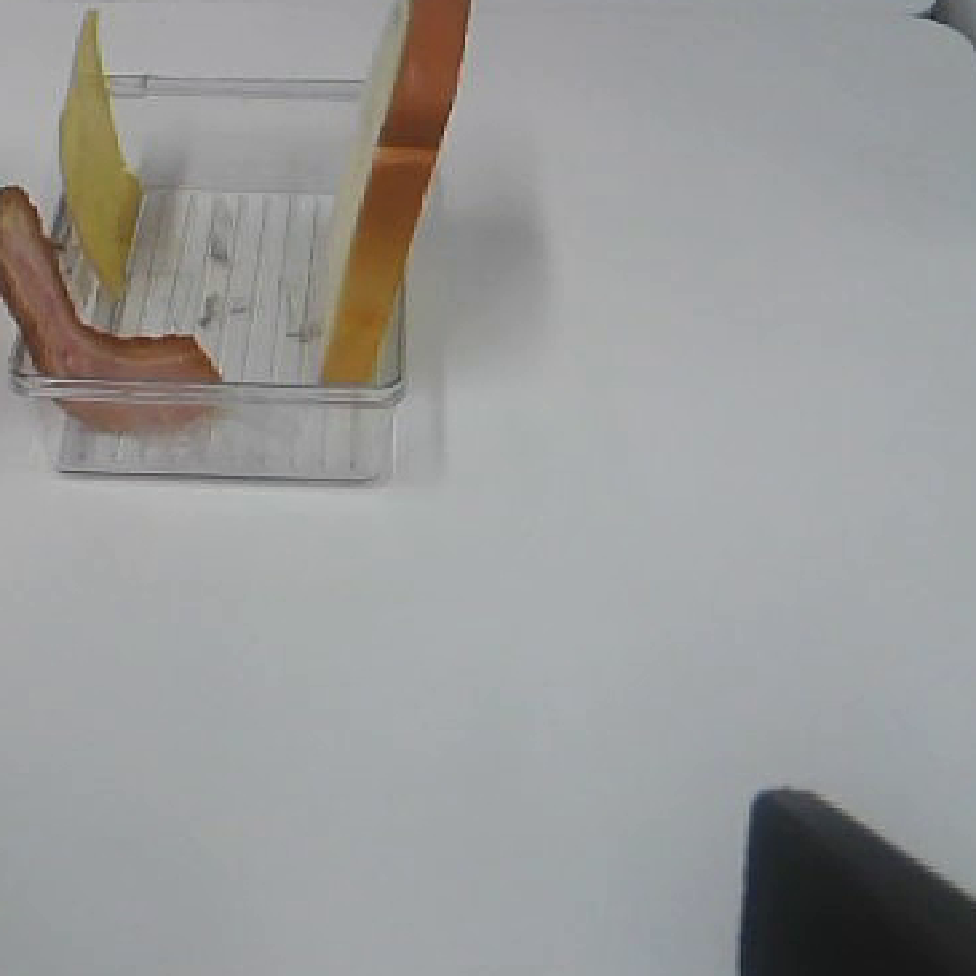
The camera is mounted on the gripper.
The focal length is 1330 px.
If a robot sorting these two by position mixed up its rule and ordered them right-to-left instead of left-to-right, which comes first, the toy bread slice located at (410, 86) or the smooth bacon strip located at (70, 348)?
the toy bread slice

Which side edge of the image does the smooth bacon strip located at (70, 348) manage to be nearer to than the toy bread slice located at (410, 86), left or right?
left

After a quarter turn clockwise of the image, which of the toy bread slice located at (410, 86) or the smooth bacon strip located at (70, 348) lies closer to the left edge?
the smooth bacon strip

